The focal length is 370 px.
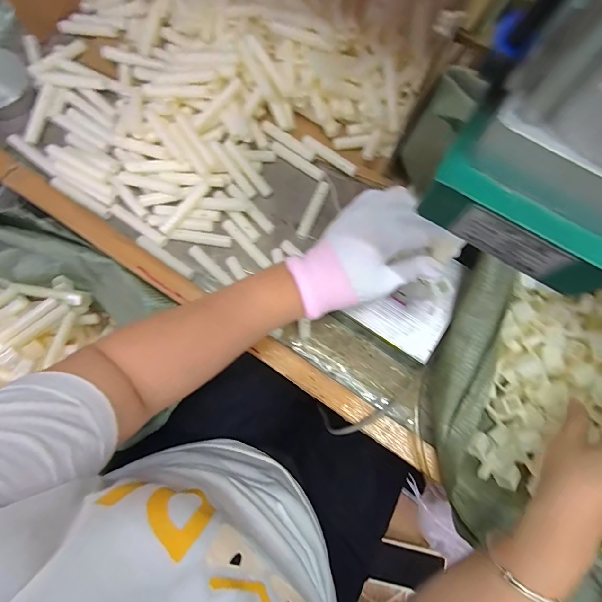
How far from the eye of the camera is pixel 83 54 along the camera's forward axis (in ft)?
1.664

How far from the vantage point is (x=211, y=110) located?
18.10 inches

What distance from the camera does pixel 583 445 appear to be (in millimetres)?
322

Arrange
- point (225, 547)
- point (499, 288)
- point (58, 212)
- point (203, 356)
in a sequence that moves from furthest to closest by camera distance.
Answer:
point (58, 212), point (499, 288), point (203, 356), point (225, 547)

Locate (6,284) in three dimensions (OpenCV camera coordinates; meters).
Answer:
(-0.408, -0.023, 0.517)

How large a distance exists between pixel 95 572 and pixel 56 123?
527 mm

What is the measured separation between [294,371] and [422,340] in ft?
0.463

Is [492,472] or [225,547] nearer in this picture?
[225,547]

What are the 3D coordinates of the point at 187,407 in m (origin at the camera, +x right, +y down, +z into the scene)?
(-0.149, 0.141, 0.492)

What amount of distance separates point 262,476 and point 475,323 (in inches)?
10.98

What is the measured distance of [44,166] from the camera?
1.538ft

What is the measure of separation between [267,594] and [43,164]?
523mm

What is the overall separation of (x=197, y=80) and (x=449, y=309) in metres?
0.411

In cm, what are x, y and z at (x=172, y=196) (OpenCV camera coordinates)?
(-15.8, -12.8, 45.6)

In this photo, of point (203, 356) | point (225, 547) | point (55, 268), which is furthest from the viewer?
point (55, 268)

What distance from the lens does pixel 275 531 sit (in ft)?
1.106

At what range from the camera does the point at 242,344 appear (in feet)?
1.108

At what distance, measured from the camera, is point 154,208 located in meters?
0.459

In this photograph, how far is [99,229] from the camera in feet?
1.491

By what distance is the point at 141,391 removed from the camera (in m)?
0.322

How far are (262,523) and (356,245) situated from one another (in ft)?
0.846

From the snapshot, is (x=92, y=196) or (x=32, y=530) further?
(x=92, y=196)

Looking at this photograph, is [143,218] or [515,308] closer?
[515,308]
